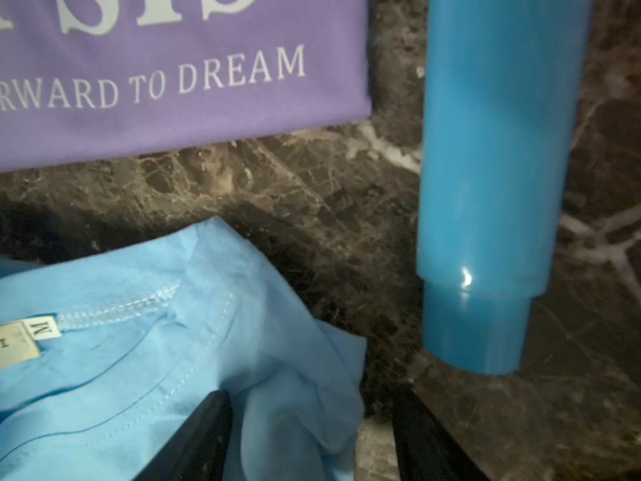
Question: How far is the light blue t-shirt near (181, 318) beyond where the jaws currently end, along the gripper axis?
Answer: It's 1.5 cm.

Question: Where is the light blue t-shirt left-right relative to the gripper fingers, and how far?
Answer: 4.7 cm left or so.

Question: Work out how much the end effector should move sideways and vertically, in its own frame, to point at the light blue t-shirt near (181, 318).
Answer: You'd move 4.7 cm left and 2.2 cm up.

